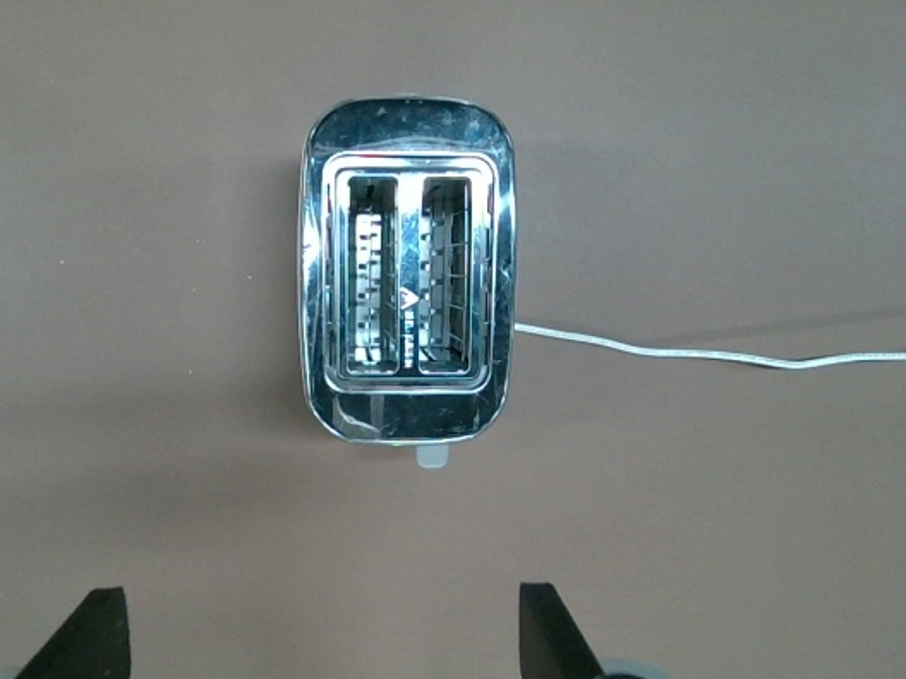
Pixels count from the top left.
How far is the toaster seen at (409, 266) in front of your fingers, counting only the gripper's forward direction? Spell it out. Thirty-three centimetres
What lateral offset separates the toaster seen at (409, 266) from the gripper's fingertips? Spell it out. Right: four centimetres
